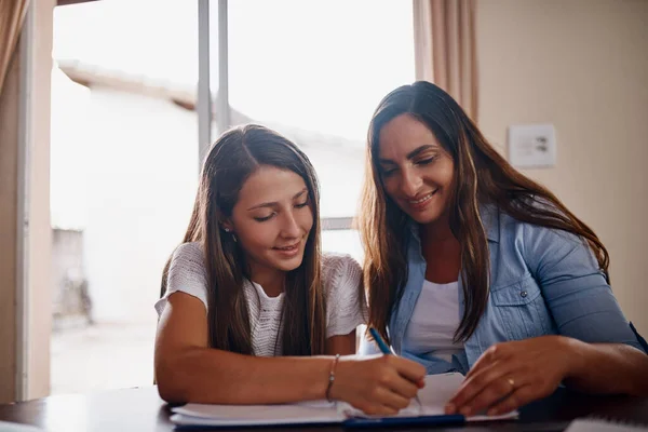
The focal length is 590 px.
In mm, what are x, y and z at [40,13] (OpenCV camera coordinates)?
(-1463, -1045, 3070)

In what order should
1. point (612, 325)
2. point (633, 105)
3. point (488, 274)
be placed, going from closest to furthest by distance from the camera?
point (612, 325) → point (488, 274) → point (633, 105)

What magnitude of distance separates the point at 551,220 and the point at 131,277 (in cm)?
271

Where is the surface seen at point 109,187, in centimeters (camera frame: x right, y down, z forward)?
(-122, -16, 340)

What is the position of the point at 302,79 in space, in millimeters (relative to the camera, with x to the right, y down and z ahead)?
(-106, -685, 2982)

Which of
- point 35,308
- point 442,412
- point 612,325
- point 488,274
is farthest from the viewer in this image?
point 35,308

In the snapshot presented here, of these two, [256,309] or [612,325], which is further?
[256,309]

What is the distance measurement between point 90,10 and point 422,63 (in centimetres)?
200

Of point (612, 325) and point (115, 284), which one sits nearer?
point (612, 325)

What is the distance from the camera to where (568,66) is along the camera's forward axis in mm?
2445

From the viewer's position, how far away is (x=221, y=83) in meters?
2.98

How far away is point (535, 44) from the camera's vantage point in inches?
97.1

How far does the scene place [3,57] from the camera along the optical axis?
2.96 meters

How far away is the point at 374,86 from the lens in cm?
285

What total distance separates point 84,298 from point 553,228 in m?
2.91

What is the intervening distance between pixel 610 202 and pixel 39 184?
266 centimetres

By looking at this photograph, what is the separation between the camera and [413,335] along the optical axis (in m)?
1.32

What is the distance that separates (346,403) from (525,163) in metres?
1.88

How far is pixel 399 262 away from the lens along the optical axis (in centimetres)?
136

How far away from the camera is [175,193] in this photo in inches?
131

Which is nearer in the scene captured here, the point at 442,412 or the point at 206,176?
the point at 442,412

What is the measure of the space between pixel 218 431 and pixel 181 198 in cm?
271

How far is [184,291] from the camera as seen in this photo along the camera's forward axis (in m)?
1.12
